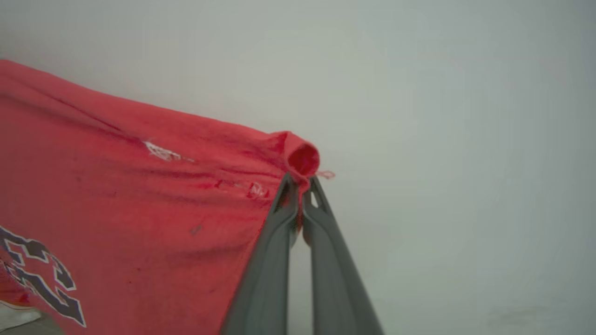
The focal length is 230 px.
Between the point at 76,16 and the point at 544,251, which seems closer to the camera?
the point at 76,16

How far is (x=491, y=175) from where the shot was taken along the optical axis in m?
0.244

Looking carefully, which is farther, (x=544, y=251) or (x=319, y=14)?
(x=544, y=251)

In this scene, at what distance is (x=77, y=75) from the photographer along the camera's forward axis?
0.232 metres

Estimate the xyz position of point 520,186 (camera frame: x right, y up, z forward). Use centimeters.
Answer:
(26.1, -2.6, 25.3)

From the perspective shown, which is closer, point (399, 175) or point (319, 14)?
point (319, 14)

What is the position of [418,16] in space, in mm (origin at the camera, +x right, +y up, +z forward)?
(107, 130, 193)

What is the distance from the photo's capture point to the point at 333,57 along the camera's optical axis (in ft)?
0.686

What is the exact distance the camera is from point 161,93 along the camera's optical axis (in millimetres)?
234

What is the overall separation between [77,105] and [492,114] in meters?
0.386

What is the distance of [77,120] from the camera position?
18.9 cm

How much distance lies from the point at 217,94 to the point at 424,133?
0.216 m

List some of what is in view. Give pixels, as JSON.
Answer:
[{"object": "garment", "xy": [139, 209]}]

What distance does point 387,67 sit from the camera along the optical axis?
8.27 inches

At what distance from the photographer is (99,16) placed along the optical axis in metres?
0.206

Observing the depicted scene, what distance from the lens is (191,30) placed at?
0.681ft

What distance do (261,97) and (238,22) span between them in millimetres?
68
